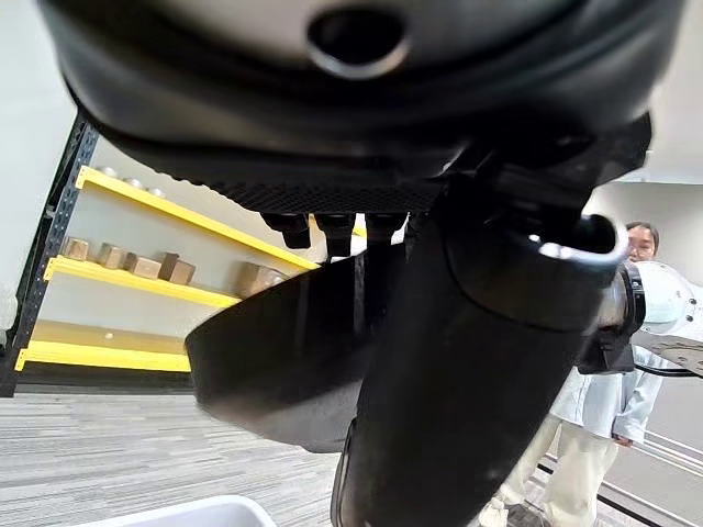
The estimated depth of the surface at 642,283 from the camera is 257 mm.
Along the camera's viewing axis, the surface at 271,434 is 168 mm out.
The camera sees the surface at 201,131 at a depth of 56 mm.
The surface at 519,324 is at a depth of 67 mm.
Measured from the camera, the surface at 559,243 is 68 mm away.
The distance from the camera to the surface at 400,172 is 63 mm.
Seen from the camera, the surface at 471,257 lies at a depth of 66 mm.
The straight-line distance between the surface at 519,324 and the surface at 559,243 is 19 mm.
